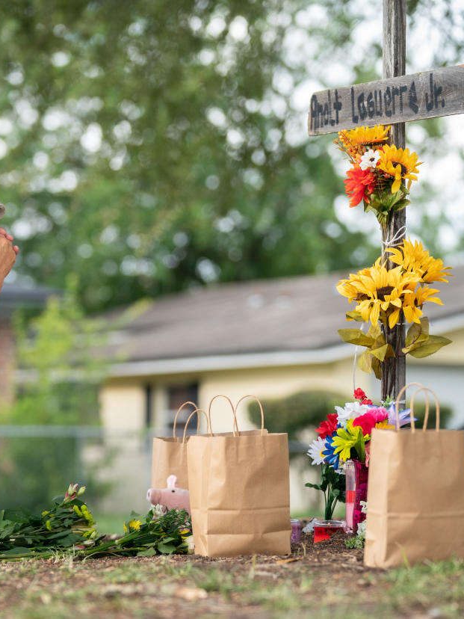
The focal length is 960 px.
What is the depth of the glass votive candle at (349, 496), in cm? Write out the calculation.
Edges: (350, 460), (350, 533)
Real size ≈ 31.6 cm
Size in pixels = 533 - 460 = 73 px
Depth = focal length × real size / size in pixels = 960 × 31.6 / 73 = 415.6 cm
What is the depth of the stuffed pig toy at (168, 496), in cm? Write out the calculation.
Edges: (146, 493), (189, 493)
Real size ≈ 19.4 cm
Size in pixels = 189 - 146 = 43 px
Depth = focal length × real size / size in pixels = 960 × 19.4 / 43 = 433.1 cm
